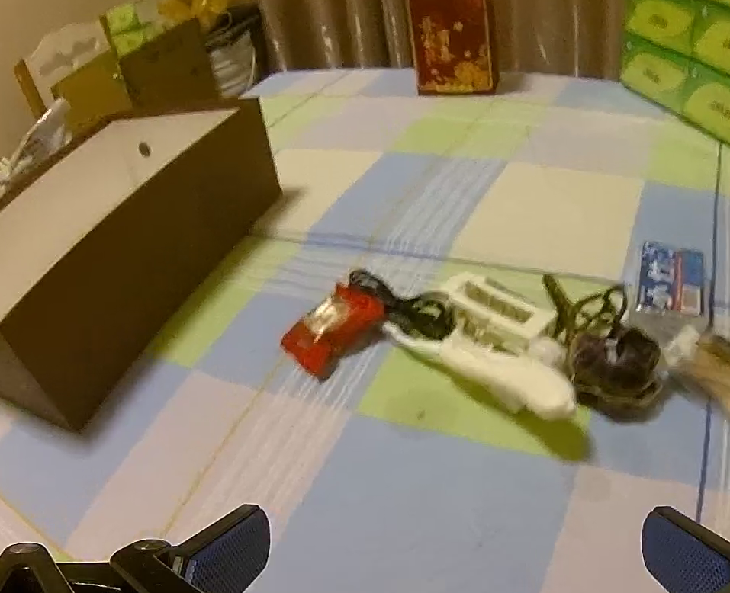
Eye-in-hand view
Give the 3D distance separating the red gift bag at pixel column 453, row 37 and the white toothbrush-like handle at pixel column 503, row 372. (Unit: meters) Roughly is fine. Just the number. 0.56
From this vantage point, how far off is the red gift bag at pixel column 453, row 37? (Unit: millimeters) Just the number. 721
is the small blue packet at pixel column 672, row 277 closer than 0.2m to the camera no
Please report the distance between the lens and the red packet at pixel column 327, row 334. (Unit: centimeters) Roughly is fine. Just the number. 42
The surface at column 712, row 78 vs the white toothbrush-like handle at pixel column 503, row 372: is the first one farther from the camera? yes
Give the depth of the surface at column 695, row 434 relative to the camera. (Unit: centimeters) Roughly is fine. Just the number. 31
